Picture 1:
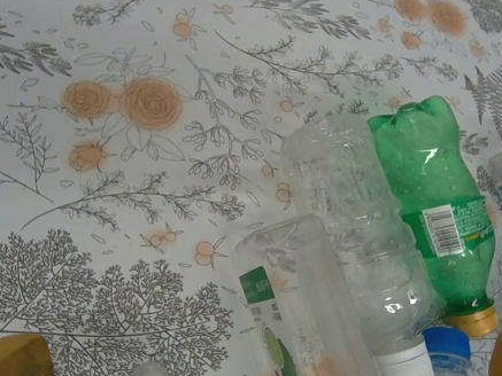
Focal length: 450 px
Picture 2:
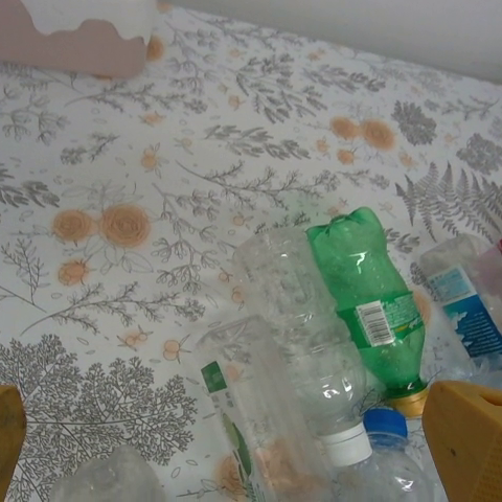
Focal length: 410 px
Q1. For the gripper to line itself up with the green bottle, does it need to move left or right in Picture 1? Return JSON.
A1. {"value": "right"}

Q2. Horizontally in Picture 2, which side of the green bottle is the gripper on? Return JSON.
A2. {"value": "left"}

